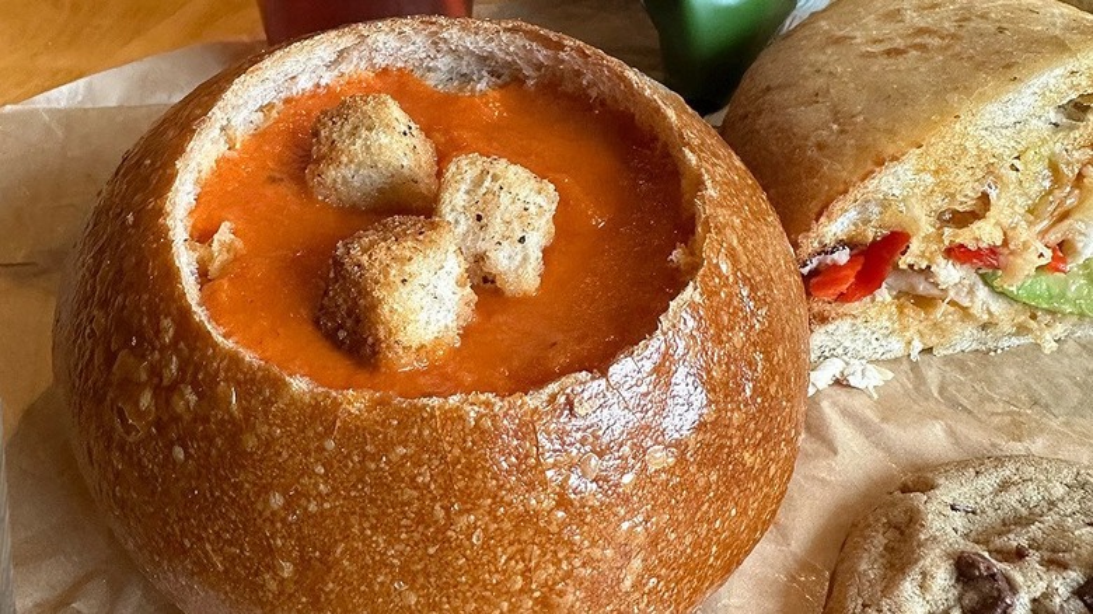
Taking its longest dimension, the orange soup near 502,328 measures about 9.2 cm.
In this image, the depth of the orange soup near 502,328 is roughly 30.8 cm.
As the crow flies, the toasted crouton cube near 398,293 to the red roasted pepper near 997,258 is 17.7 cm.
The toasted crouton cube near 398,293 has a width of 2.7 cm.
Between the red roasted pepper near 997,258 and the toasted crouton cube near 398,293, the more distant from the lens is the red roasted pepper.
